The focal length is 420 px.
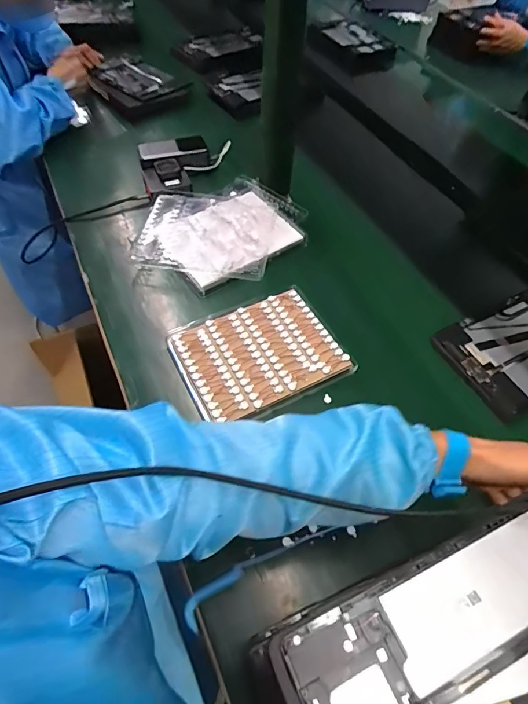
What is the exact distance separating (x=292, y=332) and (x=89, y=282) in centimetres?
33.0

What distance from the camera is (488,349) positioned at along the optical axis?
595mm

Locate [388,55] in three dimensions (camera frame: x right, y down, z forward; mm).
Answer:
(378, -902, 1266)

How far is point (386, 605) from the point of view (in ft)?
0.849

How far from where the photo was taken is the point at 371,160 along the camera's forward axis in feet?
3.467

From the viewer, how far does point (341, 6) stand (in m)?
1.602

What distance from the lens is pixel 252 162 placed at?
92.8cm

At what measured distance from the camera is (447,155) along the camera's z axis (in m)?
1.483

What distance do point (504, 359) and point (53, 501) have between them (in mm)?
585

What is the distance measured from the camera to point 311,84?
0.789 m

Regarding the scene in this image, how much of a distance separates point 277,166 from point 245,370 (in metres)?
0.631

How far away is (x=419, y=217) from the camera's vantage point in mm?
1233

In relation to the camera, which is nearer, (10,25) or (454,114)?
(10,25)

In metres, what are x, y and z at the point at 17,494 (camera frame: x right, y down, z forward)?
(-0.122, 0.070, 0.206)

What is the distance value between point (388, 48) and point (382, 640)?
1.500 metres

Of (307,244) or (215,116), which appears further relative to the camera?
(215,116)

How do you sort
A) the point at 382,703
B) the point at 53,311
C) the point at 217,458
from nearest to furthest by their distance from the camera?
1. the point at 382,703
2. the point at 217,458
3. the point at 53,311

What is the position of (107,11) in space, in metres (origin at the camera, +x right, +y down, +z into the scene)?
(-0.457, -0.997, 1.216)

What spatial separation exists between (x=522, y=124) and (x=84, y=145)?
101.8cm

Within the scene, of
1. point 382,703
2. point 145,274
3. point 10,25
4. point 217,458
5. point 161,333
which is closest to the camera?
point 382,703

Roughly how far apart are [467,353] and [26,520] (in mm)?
571

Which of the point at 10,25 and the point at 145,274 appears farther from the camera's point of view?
the point at 10,25

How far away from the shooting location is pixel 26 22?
2.879 ft
